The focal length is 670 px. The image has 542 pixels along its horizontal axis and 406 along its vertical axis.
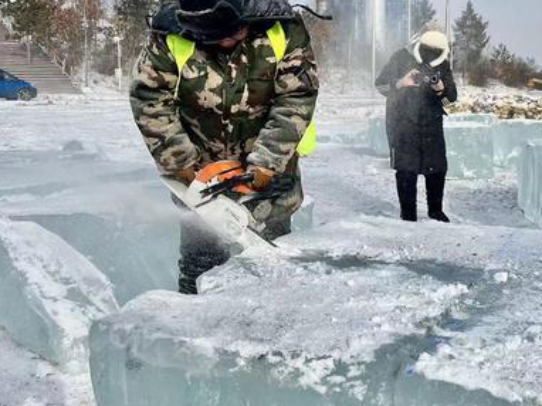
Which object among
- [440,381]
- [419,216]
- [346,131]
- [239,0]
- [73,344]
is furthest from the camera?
[346,131]

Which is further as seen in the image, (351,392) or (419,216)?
(419,216)

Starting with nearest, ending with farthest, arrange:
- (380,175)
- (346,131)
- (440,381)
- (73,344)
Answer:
(440,381), (73,344), (380,175), (346,131)

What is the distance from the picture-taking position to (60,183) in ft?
12.5

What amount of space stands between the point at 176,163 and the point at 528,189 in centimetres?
358

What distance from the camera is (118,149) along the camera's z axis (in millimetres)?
8455

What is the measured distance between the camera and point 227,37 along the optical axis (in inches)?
89.5

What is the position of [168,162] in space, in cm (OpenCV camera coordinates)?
(-36, -14, 240)

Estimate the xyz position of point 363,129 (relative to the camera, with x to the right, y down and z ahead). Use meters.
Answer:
(1.62, -1.28, 11.57)

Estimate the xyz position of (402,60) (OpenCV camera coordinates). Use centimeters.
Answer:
(90, -98, 452)

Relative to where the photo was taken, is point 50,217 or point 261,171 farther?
point 50,217

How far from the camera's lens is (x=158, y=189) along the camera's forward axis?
11.5 feet

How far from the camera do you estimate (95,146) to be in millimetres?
7402

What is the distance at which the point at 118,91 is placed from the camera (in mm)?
28473

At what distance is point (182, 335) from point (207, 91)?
1.14 meters

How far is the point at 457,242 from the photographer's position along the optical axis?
2127 millimetres

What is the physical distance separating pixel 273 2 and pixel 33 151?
3776 mm

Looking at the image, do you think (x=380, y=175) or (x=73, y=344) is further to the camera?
(x=380, y=175)

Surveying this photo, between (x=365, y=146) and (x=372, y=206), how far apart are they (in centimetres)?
471

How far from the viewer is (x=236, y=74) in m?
2.37

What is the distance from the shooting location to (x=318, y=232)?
2.29 meters

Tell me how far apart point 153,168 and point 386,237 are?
222 cm

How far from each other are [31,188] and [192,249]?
146 cm
